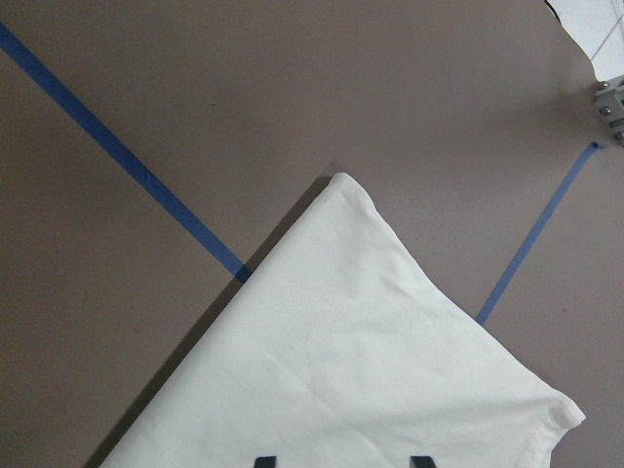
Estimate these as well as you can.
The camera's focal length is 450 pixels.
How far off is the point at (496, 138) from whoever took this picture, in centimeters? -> 39.8
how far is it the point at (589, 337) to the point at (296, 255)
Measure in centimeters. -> 31.0
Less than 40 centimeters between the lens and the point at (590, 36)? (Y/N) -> N.
